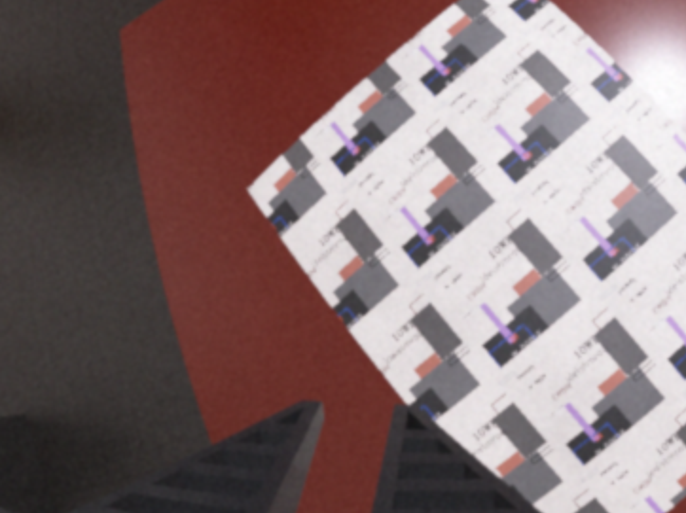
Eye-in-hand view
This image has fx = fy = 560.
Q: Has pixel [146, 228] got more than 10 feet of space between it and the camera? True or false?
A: false
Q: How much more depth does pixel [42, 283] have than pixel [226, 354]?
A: Roughly 4.6 feet farther from the camera.
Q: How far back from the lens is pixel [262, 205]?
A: I'd estimate 1.1 feet.
